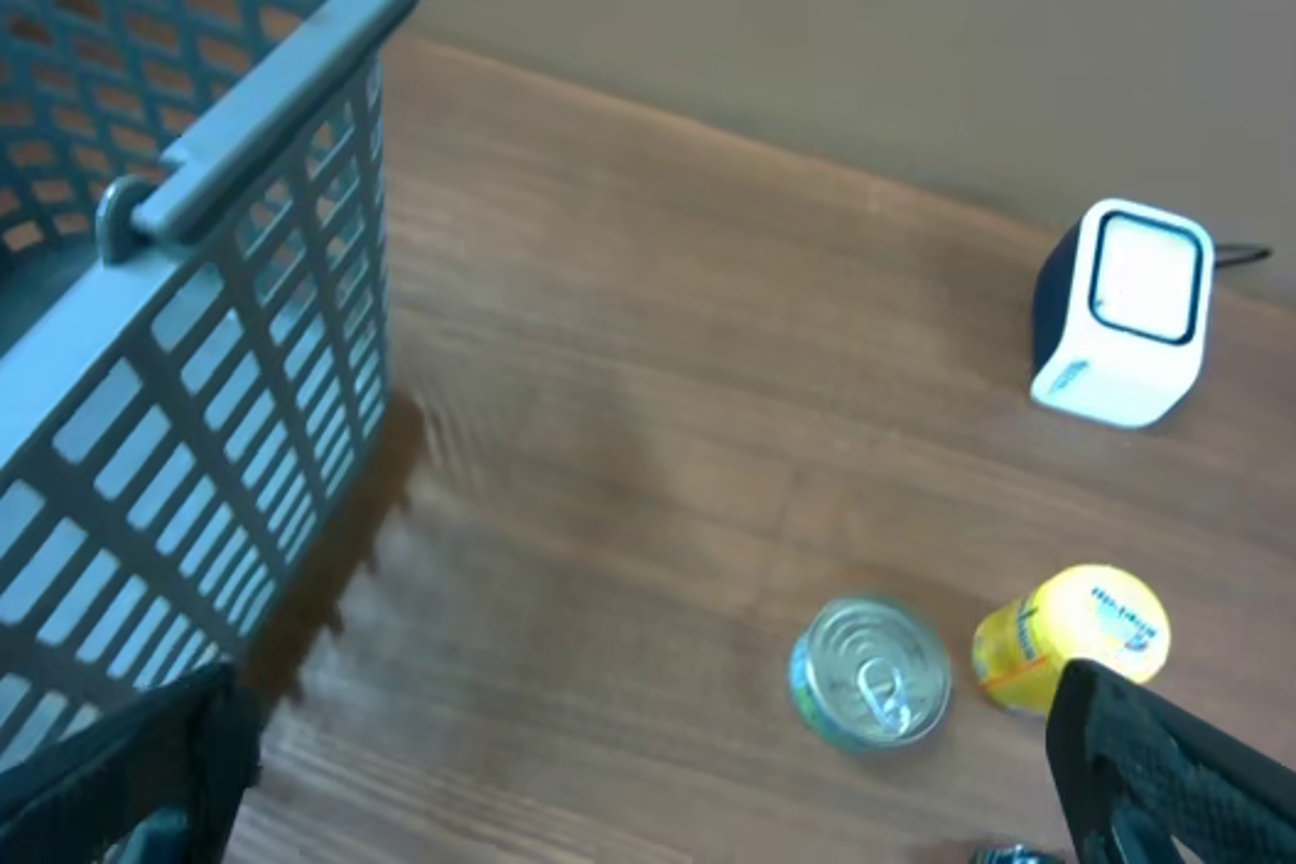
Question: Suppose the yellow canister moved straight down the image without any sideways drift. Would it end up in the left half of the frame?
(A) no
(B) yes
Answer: (A)

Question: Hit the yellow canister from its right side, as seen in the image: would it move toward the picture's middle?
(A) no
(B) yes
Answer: (B)

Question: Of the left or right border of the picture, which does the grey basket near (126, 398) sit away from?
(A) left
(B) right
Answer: (B)

